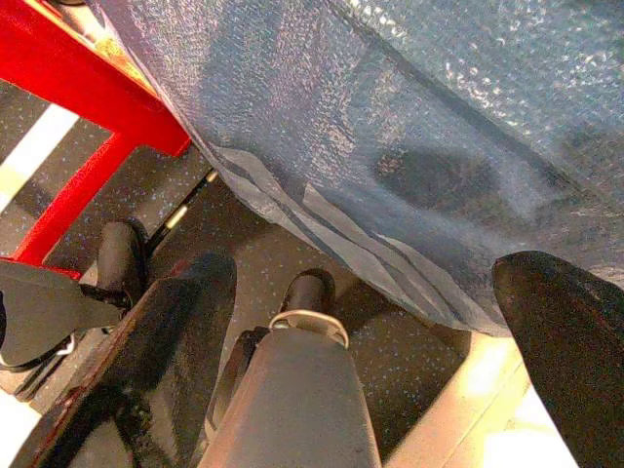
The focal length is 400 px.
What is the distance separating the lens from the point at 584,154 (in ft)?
0.33

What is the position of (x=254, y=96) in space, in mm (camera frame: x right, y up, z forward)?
(-28, 64, 190)

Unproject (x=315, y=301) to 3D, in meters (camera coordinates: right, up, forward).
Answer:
(0.004, -0.102, 0.560)

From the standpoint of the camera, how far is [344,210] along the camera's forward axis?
0.724 ft

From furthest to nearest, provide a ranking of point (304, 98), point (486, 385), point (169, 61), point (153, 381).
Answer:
point (486, 385) → point (169, 61) → point (304, 98) → point (153, 381)

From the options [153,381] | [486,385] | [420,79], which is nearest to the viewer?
[153,381]

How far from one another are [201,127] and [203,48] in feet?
0.25

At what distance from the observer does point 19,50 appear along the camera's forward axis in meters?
0.32

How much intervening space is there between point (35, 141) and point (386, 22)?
686 mm

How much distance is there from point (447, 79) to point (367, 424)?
13.2 centimetres

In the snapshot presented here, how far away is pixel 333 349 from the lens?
0.789 ft

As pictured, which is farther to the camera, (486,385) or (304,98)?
(486,385)

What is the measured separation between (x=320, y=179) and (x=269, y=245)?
0.41 m

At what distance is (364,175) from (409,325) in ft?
1.59

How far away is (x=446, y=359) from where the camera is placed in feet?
2.01

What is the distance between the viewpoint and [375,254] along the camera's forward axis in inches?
11.68

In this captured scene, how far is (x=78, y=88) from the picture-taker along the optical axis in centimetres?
38.0

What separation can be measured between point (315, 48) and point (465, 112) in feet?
0.18

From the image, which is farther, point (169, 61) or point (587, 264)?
point (169, 61)

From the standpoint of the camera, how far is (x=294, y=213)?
0.30m

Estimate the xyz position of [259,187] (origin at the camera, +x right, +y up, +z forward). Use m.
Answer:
(-0.039, 0.031, 0.293)

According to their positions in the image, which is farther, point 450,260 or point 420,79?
point 450,260

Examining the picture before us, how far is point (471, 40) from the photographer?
0.310 feet
